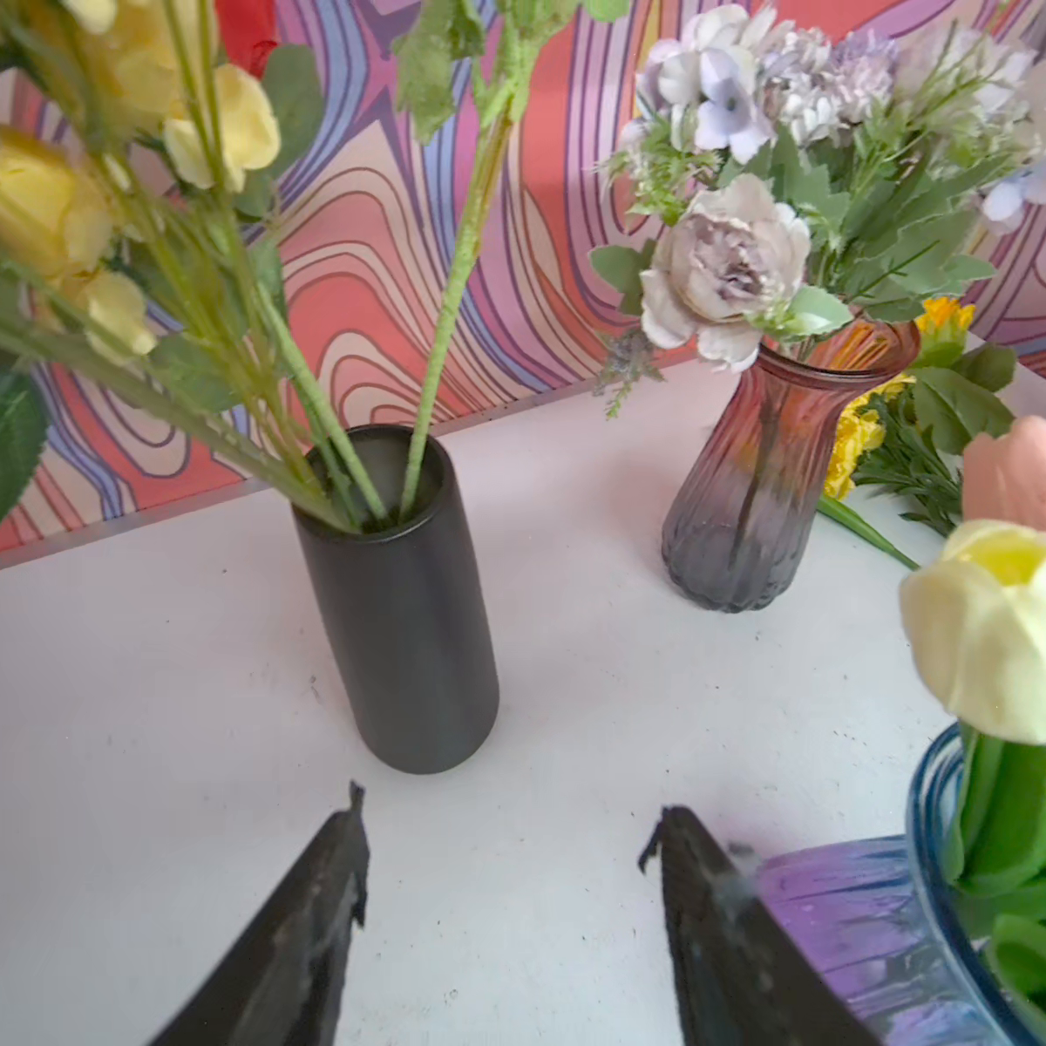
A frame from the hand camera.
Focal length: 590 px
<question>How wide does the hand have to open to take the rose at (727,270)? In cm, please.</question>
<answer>5 centimeters.</answer>
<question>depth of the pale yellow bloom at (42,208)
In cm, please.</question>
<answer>16 centimeters.</answer>
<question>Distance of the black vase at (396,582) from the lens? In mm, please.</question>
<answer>247 millimeters.</answer>
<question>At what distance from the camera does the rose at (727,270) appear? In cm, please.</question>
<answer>22 centimeters.</answer>
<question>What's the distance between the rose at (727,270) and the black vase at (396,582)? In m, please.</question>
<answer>0.17 meters.</answer>
